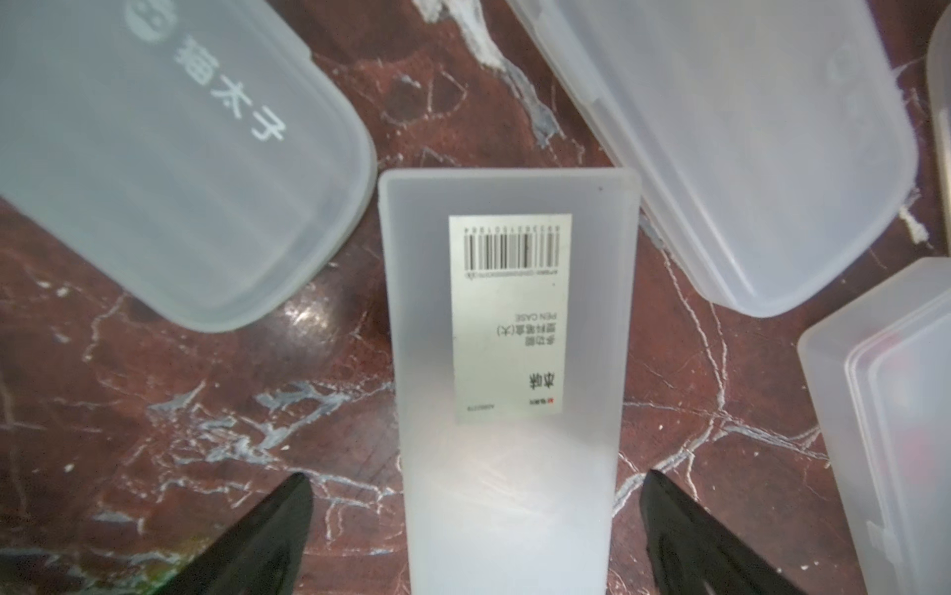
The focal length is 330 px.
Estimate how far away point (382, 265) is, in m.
0.11
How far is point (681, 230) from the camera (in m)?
0.11
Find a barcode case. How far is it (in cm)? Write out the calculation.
Position in the image: (506, 514)
Edges: (396, 381), (624, 381)
Size in pixels = 624 - 396 = 228 px
True size: about 7.1 cm
Depth = focal length * true size / size in pixels = 330 * 7.1 / 228 = 10.3 cm
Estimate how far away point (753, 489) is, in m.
0.15
